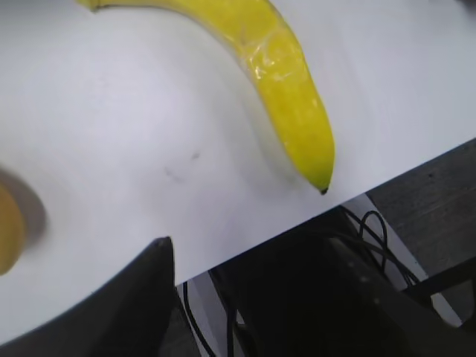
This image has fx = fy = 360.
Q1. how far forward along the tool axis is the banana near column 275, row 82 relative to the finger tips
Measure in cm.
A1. 10.3

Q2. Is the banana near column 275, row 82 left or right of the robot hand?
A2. right

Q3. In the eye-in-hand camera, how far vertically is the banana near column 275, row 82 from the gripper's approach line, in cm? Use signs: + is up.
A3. +4.6

